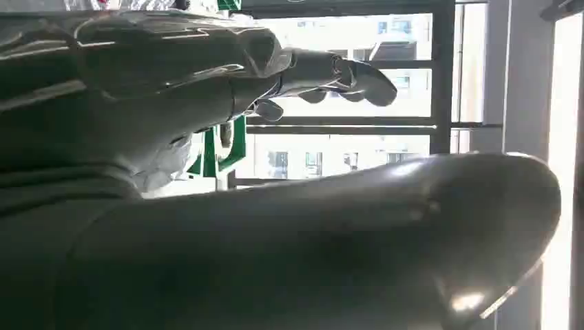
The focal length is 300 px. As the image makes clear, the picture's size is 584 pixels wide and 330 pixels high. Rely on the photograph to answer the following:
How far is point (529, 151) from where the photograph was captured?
1421 mm
